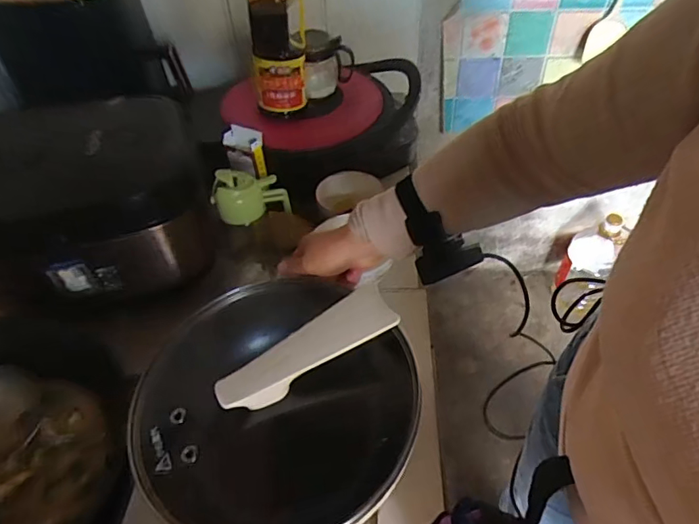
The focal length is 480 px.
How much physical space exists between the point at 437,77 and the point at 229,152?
56.1cm

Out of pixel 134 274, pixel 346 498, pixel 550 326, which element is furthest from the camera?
pixel 550 326

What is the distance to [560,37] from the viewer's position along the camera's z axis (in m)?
1.010

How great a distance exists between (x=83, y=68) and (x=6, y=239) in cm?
49.6

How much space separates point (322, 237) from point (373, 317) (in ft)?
0.461

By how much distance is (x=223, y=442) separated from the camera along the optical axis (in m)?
0.569

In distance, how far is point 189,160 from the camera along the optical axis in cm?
73.5

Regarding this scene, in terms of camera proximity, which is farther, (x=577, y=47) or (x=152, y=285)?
(x=577, y=47)

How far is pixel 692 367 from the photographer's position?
0.179 metres

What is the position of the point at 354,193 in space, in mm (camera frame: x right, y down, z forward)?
(11, -121, 852)

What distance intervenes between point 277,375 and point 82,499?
0.240 metres

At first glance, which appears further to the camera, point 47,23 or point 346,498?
point 47,23

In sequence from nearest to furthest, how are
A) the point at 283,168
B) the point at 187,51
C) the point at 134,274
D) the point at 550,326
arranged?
the point at 134,274 → the point at 283,168 → the point at 187,51 → the point at 550,326

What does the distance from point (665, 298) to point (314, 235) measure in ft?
1.347

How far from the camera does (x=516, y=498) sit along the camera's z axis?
2.078 feet

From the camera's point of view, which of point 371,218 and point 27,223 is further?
point 27,223

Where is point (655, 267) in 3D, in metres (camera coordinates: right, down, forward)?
(0.134, 0.002, 0.201)

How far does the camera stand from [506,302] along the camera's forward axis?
4.765ft

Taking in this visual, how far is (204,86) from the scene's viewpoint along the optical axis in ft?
3.644

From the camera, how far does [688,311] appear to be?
0.602ft

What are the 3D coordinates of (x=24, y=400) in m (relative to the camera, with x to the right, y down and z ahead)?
(-0.350, 0.150, 0.550)

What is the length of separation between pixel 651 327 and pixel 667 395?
2.8 cm

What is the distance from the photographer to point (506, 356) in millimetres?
1351
